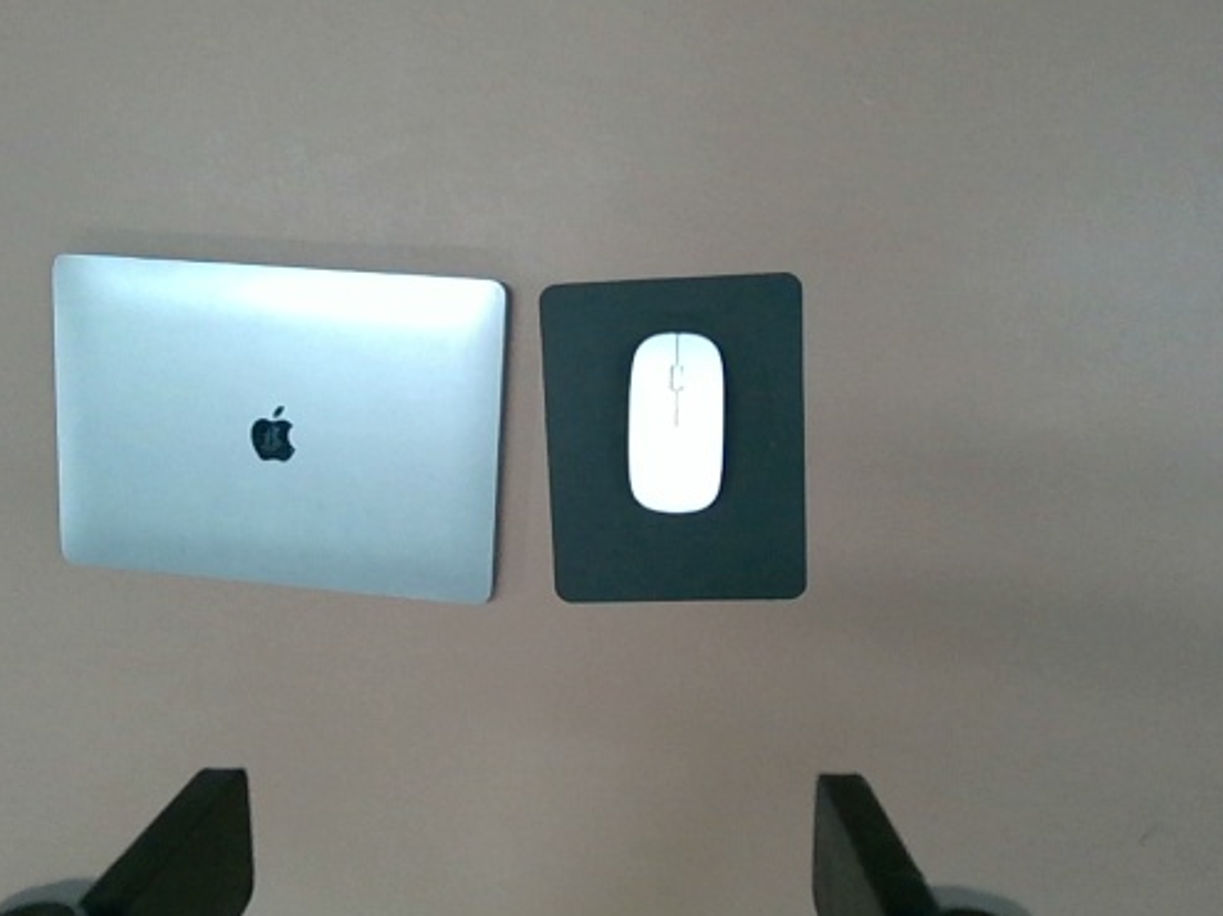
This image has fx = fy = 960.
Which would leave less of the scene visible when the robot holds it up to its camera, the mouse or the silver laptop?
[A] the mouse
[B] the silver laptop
B
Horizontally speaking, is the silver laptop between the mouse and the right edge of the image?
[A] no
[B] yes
A
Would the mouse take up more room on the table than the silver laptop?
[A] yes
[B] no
B
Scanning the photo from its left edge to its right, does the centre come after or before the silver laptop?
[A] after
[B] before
A
